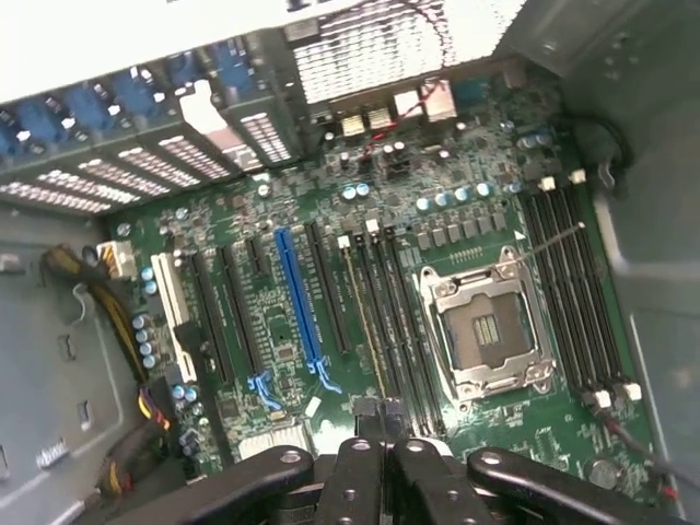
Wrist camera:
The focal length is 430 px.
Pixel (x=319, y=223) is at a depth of 11.6 in.
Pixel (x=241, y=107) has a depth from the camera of 7.4 in.
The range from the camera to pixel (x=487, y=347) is 11.4 in.
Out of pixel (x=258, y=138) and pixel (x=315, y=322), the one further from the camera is pixel (x=315, y=322).
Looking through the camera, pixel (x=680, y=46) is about 7.6 in away.
